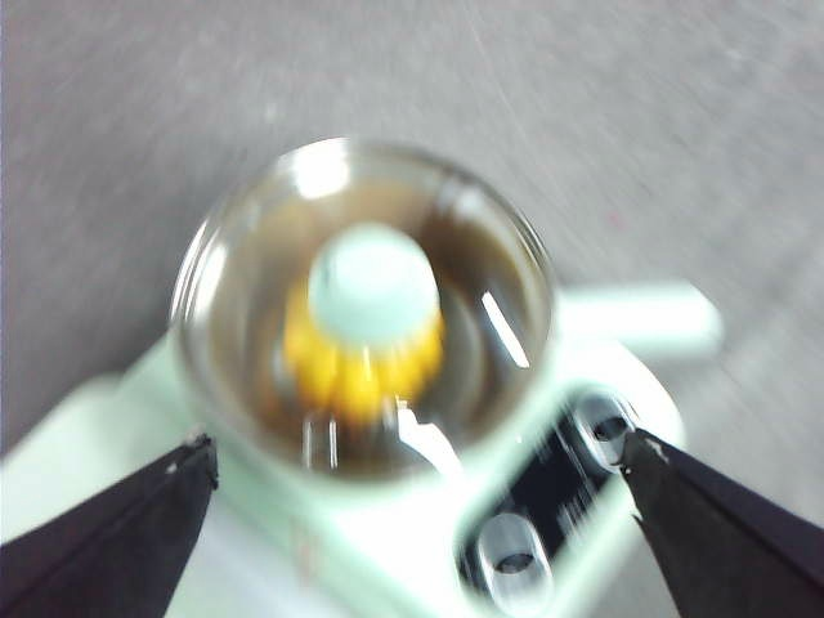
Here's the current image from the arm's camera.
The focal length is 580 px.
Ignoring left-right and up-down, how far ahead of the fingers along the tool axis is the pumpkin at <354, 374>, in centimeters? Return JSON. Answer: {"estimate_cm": 10.8}
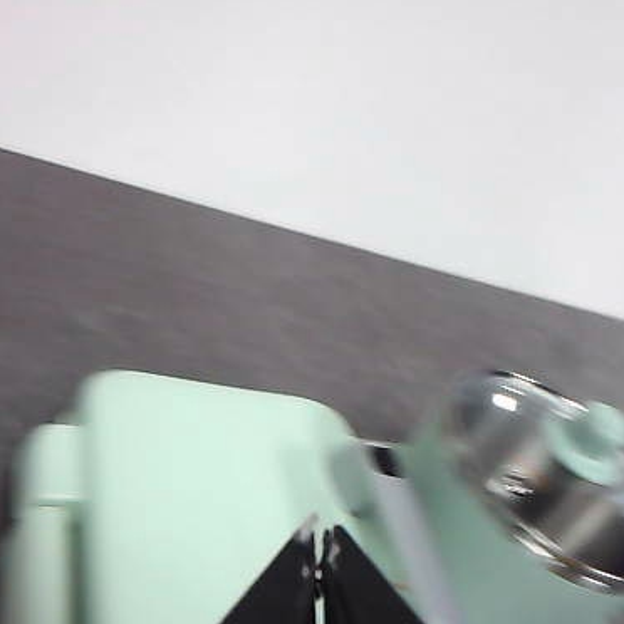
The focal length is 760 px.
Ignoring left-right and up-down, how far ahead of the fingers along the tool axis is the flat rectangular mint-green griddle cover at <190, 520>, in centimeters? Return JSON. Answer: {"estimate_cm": 20.7}
